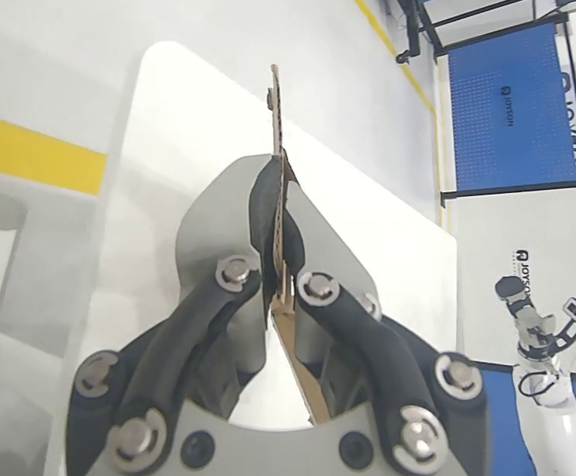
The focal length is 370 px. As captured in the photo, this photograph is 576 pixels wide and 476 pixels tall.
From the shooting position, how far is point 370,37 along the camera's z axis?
2.199 meters

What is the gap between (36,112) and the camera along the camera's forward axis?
27.83 inches

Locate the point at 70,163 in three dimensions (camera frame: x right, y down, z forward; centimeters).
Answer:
(-46.8, -15.8, 76.4)

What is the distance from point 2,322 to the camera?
66.7 cm

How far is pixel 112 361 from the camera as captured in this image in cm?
7.8

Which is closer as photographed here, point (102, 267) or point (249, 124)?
point (102, 267)

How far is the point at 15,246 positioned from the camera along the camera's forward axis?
68.3 centimetres

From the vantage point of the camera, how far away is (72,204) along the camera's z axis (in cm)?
77.1

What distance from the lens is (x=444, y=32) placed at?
340.9cm

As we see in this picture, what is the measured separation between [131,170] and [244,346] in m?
0.169

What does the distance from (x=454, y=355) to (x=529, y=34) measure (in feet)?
13.862

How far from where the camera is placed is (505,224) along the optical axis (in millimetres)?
3127

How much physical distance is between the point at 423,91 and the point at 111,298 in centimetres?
345.7

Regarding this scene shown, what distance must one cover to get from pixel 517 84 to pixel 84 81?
3641mm

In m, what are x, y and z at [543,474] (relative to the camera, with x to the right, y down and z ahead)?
(0.520, 0.482, 0.782)

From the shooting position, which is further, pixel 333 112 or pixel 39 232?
pixel 333 112

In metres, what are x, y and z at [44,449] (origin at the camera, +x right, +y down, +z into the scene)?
(-0.455, 0.395, 0.709)

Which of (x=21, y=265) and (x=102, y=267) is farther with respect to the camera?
(x=21, y=265)

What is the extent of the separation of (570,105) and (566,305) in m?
3.045

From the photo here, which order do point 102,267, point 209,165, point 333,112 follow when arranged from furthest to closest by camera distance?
point 333,112
point 209,165
point 102,267

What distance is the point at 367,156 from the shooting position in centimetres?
206.5

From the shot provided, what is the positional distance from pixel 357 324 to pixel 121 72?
98.0 cm

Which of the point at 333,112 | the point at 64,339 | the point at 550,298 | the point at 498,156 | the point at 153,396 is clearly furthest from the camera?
the point at 498,156
